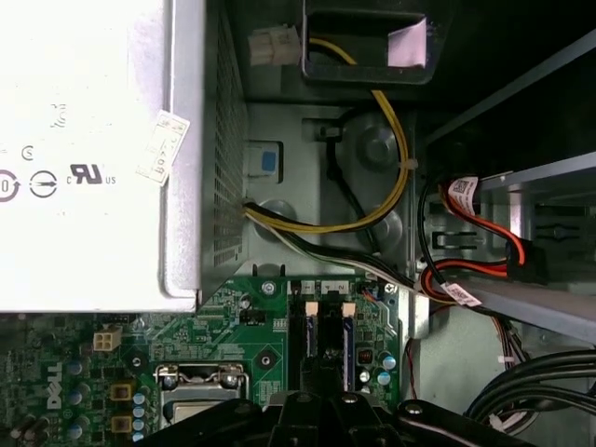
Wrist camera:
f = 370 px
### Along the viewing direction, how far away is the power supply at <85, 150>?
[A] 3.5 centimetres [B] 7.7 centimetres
[B]

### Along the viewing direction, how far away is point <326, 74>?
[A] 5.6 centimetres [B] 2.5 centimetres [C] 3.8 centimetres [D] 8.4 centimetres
[D]

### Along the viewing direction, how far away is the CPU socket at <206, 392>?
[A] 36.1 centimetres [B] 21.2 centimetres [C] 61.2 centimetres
[B]

